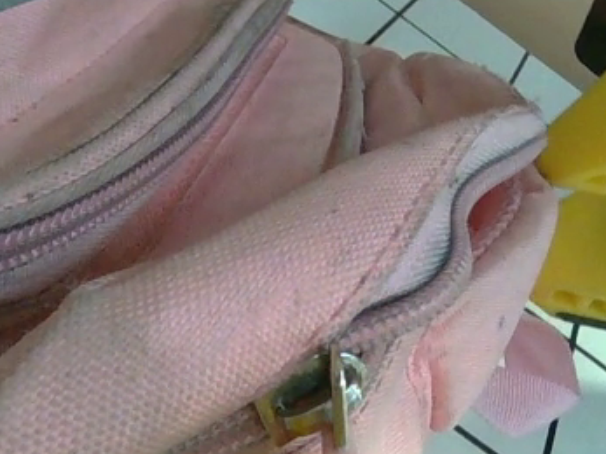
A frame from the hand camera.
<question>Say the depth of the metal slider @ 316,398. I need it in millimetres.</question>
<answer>91 mm</answer>
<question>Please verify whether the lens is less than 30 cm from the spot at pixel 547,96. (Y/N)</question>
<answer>N</answer>
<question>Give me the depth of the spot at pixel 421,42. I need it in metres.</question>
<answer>0.515 m</answer>
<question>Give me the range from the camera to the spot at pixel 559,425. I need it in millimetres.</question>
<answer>329 mm</answer>
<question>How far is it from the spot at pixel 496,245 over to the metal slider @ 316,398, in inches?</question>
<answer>2.5 in</answer>
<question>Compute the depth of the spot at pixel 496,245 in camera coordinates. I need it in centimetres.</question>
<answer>13.7 cm</answer>
